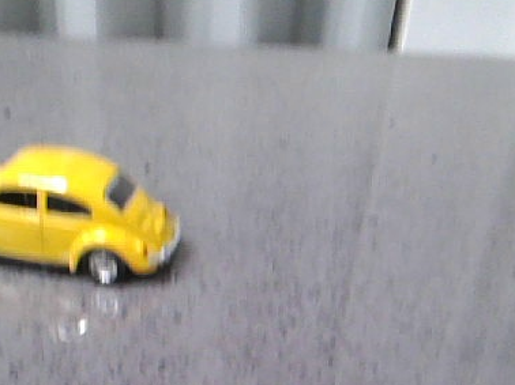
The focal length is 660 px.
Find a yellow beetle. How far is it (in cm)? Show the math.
Position in the image: (53, 206)
Opposite edges: (40, 261), (59, 146)
Size in the image = sqrt((59 - 40)**2 + (261 - 146)**2) = 117 px
True size ~ 5.1 cm
Depth = focal length * true size / size in the image = 660 * 5.1 / 117 = 28.8 cm
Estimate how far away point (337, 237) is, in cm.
31.3
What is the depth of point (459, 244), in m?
0.313
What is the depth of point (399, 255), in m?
0.302
